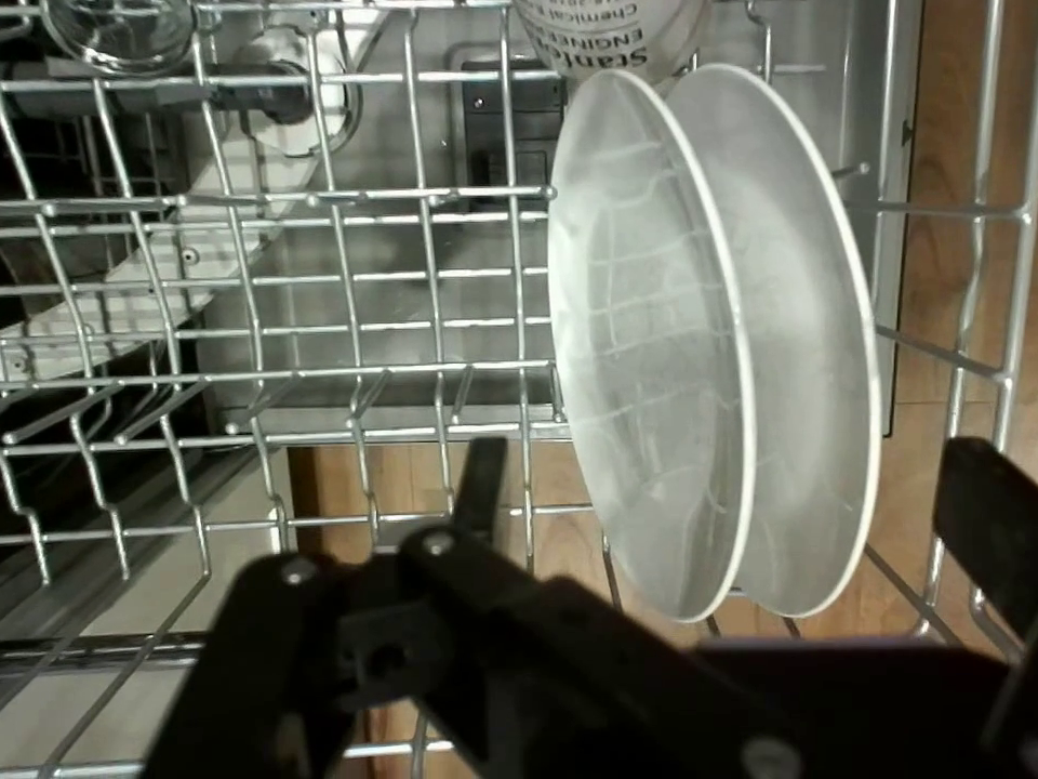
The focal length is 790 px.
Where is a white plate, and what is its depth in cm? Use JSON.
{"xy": [654, 450], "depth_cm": 31.7}
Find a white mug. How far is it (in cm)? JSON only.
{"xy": [591, 36], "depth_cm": 29.6}
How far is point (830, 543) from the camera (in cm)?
24.2
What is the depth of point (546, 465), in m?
0.942
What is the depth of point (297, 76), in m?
0.338
